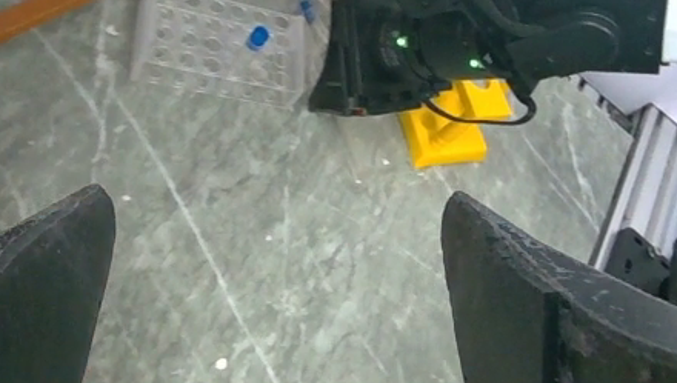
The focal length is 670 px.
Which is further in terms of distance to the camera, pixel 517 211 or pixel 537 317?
pixel 517 211

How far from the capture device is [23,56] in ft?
1.532

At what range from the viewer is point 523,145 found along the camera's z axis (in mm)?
666

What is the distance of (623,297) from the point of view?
3.63 inches

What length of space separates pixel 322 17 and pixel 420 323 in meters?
0.287

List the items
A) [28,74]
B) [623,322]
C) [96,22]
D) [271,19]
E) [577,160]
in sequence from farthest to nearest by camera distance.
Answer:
[577,160] > [271,19] > [96,22] > [28,74] > [623,322]

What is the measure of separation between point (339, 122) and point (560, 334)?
0.495 metres

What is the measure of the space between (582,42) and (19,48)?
1.257ft

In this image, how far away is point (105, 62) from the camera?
49.5 cm

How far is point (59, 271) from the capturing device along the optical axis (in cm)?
11.5

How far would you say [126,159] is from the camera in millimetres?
475

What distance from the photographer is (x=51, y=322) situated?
4.40 inches

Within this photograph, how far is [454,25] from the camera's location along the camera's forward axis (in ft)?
1.299

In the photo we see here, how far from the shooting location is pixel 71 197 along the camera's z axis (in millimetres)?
132

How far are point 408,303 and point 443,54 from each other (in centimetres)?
21.1

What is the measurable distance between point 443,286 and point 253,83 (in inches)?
8.91

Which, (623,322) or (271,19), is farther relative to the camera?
(271,19)

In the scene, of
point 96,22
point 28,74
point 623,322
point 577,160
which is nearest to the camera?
point 623,322

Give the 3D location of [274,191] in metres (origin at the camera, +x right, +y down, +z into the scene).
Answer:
(-0.050, -0.001, 0.520)

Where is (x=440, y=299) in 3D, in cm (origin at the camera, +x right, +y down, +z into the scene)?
(8.2, 8.6, 55.2)

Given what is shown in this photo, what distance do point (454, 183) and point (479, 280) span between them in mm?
492

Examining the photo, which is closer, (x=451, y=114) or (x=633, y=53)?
(x=633, y=53)

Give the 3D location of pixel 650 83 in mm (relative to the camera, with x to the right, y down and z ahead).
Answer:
(357, -125, 770)
